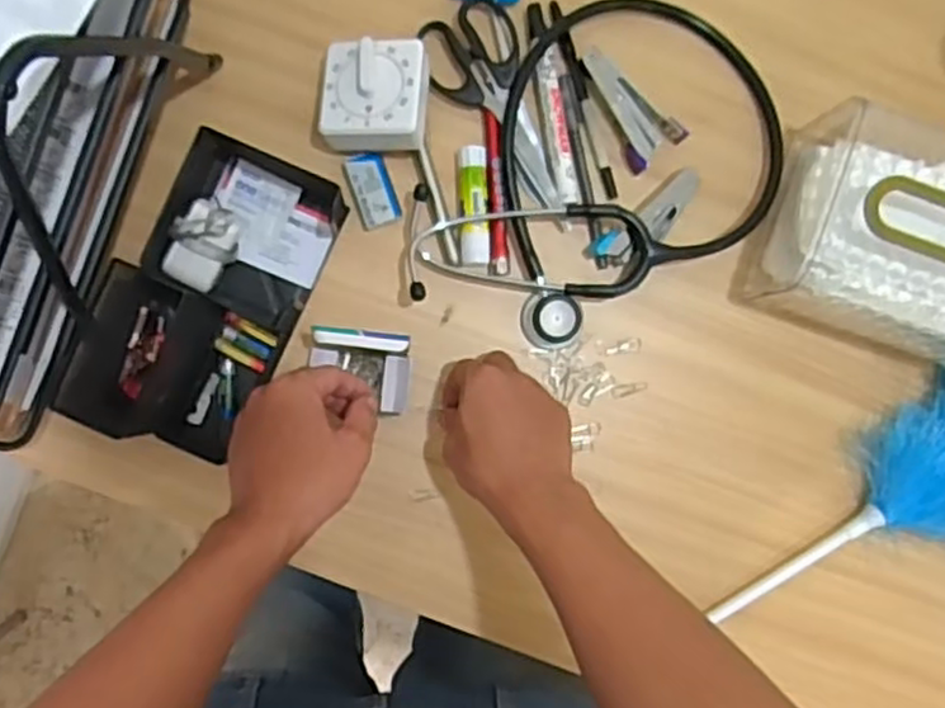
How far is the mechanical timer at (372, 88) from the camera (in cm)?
59.1
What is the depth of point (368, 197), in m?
0.607
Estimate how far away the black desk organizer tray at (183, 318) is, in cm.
60.1
